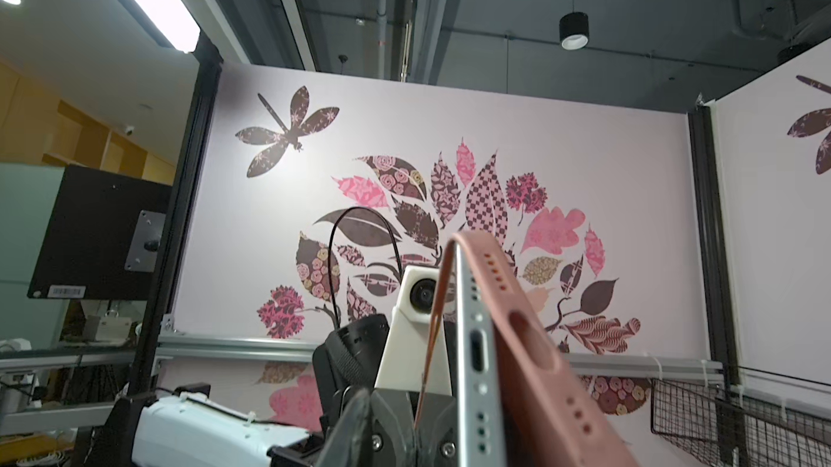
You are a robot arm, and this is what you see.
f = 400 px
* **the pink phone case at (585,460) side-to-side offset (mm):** 26 to the right
